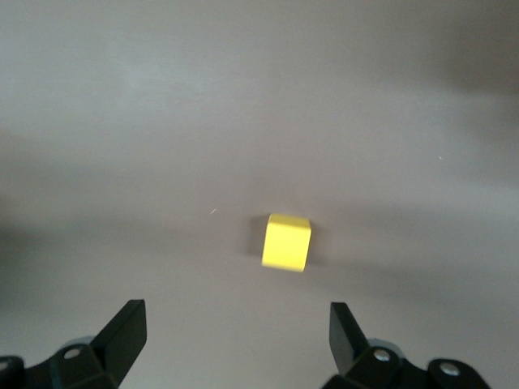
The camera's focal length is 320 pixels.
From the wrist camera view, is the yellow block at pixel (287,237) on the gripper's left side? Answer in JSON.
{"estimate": false}
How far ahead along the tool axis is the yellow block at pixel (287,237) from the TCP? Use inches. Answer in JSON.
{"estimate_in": 7.7}
